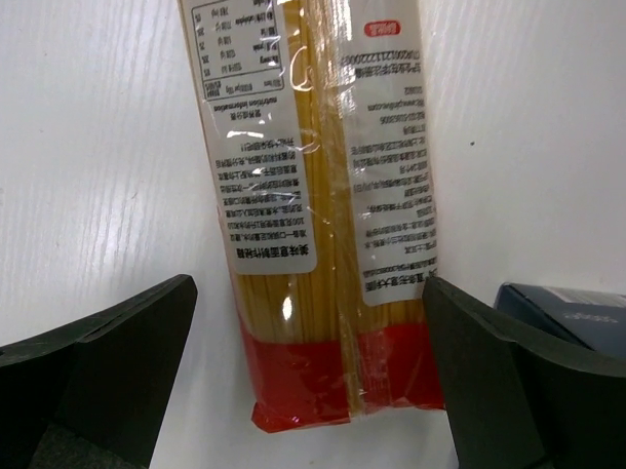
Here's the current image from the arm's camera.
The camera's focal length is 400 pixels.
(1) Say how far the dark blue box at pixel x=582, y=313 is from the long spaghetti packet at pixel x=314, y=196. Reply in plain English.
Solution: Looks like 11.0 centimetres.
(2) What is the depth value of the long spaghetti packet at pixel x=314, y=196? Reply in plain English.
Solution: I'd say 13.8 centimetres.
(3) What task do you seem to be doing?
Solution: Picking up or placing a noodle packet
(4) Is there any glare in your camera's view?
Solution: Yes, on the shiny plastic wrapping
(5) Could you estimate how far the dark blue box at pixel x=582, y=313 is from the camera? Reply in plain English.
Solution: It's about 14.7 centimetres away.
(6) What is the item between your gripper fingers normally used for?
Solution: It is normally boiled and eaten as part of a meal.
